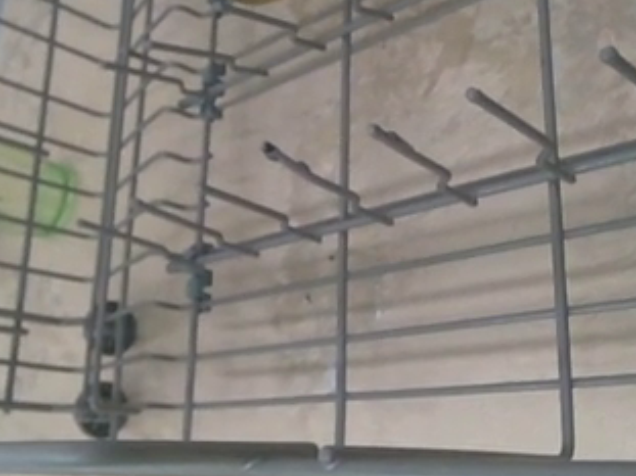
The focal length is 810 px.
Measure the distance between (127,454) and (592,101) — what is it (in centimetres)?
24.9

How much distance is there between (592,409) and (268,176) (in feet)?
0.784

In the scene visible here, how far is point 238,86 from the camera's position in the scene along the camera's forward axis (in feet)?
1.702

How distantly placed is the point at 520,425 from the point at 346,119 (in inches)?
6.87

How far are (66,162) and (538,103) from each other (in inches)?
16.81

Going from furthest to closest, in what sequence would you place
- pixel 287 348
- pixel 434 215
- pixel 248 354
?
pixel 248 354 → pixel 287 348 → pixel 434 215

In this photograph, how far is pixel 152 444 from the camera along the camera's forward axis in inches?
7.38

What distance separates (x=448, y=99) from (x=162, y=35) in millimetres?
278

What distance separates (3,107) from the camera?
2.593 ft

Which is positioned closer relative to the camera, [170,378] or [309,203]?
[309,203]

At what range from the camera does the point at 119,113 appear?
55.0 centimetres

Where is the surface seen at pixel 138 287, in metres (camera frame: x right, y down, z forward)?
(-0.121, 0.033, 0.545)

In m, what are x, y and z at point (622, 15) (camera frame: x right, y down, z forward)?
(0.130, -0.095, 0.339)

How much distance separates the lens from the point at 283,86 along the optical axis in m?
0.488

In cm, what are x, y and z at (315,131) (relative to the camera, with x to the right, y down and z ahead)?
(-0.1, -6.0, 45.8)

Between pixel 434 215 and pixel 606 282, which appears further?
pixel 434 215

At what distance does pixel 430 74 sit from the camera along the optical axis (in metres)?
0.408

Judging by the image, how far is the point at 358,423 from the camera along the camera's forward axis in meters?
0.389

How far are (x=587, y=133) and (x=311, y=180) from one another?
0.515ft

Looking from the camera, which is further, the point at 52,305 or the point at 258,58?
the point at 52,305

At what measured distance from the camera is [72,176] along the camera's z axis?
2.108 feet

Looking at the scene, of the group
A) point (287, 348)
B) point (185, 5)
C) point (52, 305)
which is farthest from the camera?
point (52, 305)

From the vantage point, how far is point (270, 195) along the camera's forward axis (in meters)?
0.473
